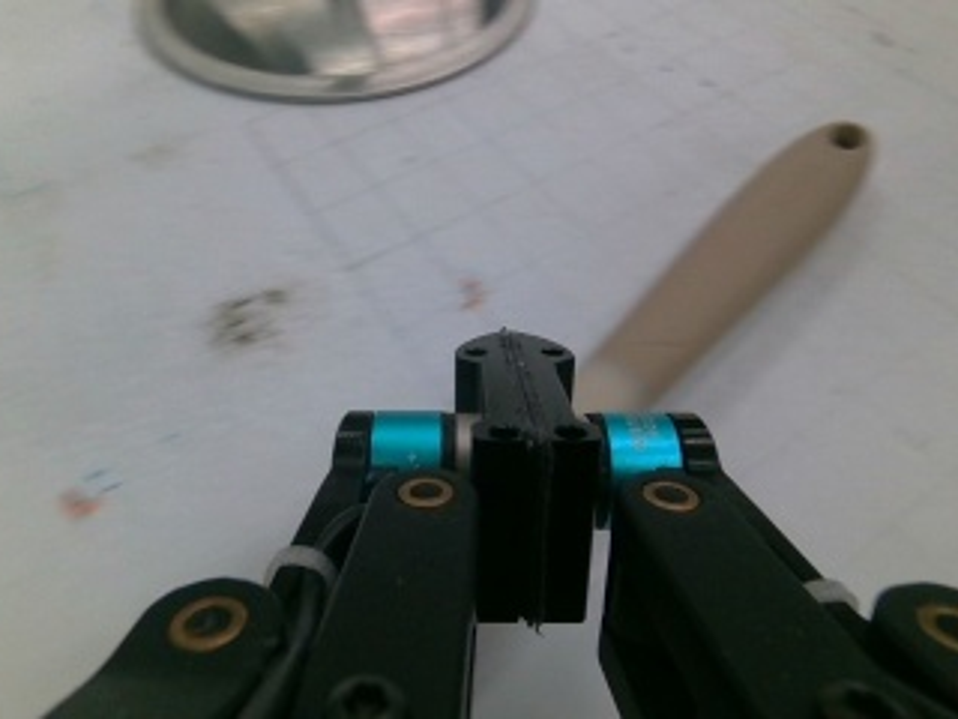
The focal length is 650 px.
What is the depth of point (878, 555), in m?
0.126
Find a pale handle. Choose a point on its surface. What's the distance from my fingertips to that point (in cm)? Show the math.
Where the fingertips would meet: at (505, 395), depth ≈ 11.2 cm
Pale handle: at (770, 223), depth ≈ 16.8 cm
Forward = object depth - fingertip depth = 16.8 - 11.2 = 5.6 cm
Right of the fingertips ≈ 7.4 cm
Down from the fingertips ≈ -4.1 cm
Straight-line distance = √(forward² + right² + down²) = √(5.6² + 7.4² + (-4.1)²) = 10.1 cm
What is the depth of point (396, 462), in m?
0.074
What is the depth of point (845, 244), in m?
0.173
